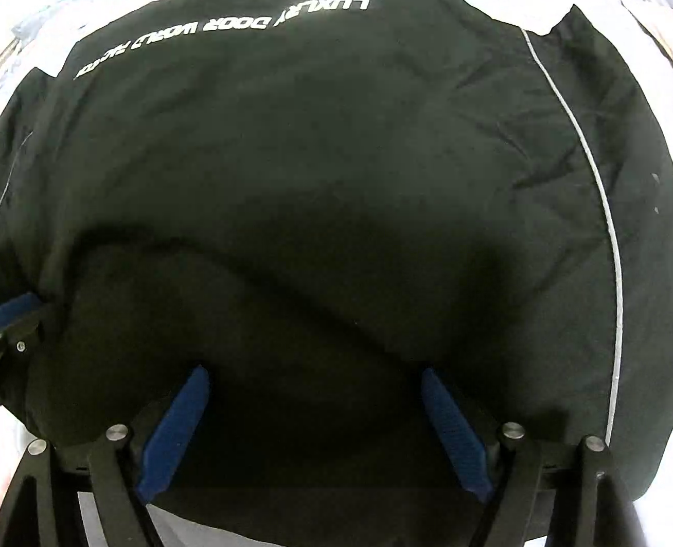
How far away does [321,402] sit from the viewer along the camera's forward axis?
108 millimetres

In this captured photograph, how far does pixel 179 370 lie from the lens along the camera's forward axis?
0.359ft

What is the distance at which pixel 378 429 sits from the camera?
0.106 meters

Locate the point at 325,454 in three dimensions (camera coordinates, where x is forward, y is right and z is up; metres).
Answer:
(0.103, -0.003, -0.067)

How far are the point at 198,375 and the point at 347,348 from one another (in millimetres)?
54

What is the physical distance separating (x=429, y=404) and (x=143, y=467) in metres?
0.089

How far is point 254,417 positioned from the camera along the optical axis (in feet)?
0.351

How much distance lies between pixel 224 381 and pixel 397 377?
6.5cm

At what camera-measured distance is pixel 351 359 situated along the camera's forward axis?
0.362 ft

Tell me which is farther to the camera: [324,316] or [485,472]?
[324,316]

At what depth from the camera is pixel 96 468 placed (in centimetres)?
4.9

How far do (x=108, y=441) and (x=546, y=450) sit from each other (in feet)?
0.387

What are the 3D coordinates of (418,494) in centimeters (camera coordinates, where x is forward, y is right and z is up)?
(9.9, 3.4, -8.6)

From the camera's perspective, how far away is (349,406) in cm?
10.8

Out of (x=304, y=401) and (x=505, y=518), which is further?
(x=304, y=401)

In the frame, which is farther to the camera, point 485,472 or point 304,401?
point 304,401

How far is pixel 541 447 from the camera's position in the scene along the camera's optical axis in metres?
0.062

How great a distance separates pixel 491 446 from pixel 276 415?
7.6 centimetres

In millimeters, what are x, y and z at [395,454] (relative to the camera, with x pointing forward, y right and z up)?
(103, 23, -68)

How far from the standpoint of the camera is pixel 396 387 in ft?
0.360

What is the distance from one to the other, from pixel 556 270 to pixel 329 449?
0.117 metres
